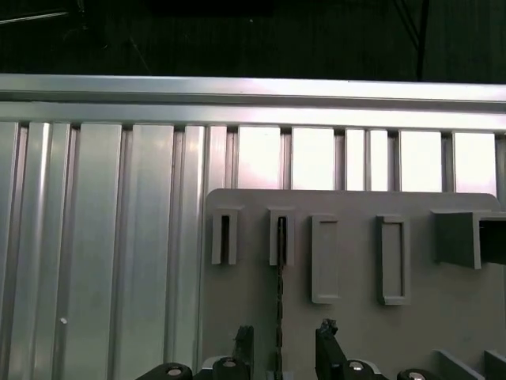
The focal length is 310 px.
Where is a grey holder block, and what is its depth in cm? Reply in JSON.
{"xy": [470, 237], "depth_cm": 18.3}
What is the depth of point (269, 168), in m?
0.227
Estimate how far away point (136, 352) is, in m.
0.220
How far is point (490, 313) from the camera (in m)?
0.219
